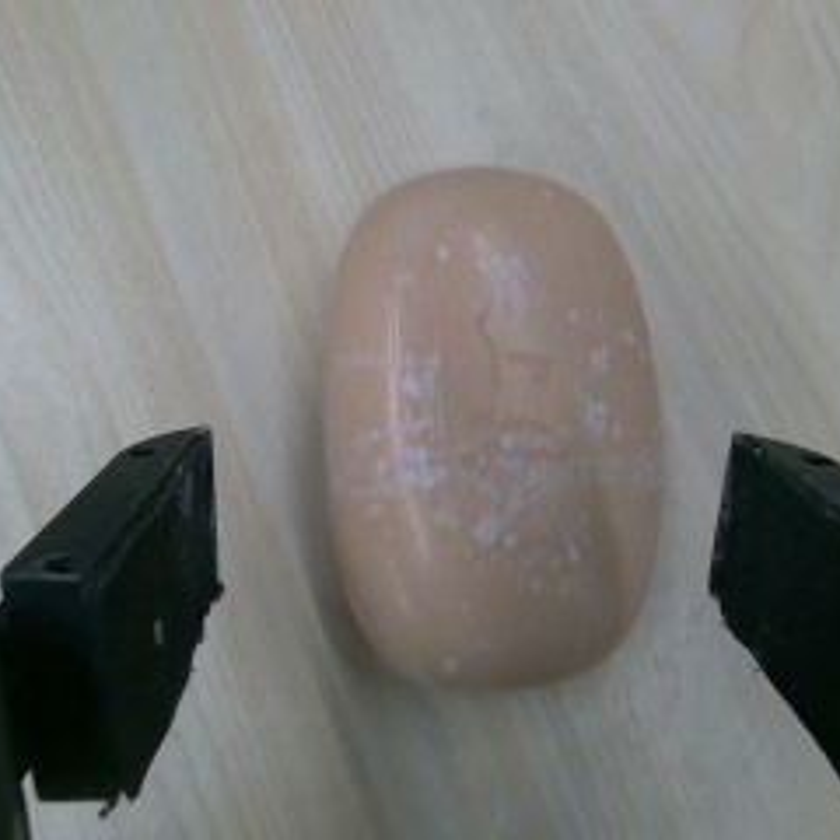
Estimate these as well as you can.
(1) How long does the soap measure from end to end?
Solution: My estimate is 91 millimeters.
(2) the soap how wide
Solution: My estimate is 58 millimeters.
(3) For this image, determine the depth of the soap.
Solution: Roughly 124 millimeters.
